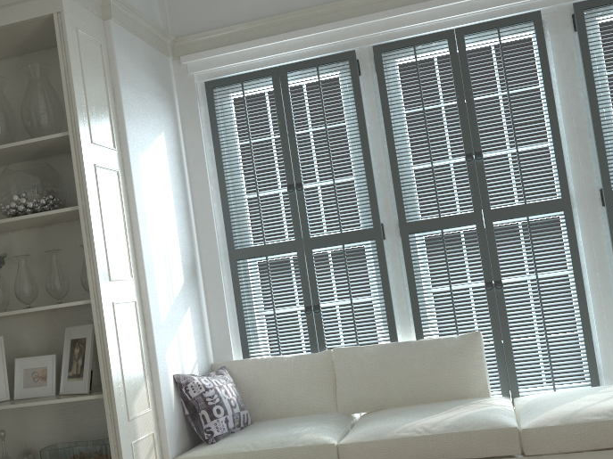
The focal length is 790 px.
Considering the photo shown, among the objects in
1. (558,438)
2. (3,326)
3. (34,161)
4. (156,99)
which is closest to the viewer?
(558,438)

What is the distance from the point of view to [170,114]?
4.36 m

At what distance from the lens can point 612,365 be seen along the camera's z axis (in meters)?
4.02

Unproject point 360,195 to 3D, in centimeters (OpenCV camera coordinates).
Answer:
(29, -18, 433)

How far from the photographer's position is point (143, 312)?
366 cm

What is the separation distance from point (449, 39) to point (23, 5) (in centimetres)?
212

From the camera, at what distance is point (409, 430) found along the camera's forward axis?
3465 mm

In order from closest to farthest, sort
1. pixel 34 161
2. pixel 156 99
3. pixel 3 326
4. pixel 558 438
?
pixel 558 438, pixel 34 161, pixel 3 326, pixel 156 99

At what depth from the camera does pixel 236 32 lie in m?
4.45

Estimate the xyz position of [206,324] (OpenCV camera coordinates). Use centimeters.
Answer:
(-56, 53, 438)

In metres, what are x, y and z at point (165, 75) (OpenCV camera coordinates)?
(-0.78, -0.85, 4.37)

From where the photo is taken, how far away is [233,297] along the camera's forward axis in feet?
14.6

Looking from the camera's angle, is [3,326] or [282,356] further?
[282,356]

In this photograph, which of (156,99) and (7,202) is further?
(156,99)

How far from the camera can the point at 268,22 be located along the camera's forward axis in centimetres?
441

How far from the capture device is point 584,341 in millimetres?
3996

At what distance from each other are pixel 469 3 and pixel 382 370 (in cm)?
196

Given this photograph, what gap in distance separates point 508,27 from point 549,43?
0.23 meters

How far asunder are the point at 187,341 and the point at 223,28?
175cm

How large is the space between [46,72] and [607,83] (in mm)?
2713

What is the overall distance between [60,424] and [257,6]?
2.47m

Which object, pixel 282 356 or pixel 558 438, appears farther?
pixel 282 356

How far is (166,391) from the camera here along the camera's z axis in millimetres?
3693
